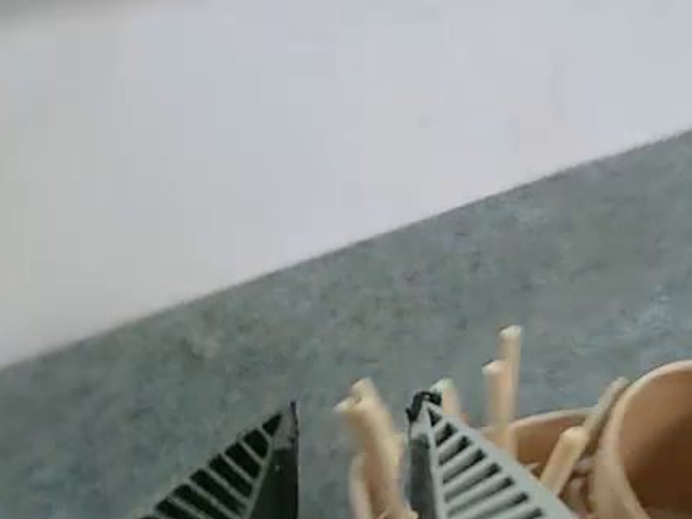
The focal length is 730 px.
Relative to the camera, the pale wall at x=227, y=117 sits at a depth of 16.1 inches.
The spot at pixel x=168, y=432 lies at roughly 16.2 inches from the camera.
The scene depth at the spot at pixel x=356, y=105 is 17.6 inches.
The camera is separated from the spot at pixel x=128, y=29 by 13.9 inches.
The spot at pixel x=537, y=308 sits 18.9 inches from the camera.
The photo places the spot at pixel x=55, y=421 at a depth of 16.6 inches.
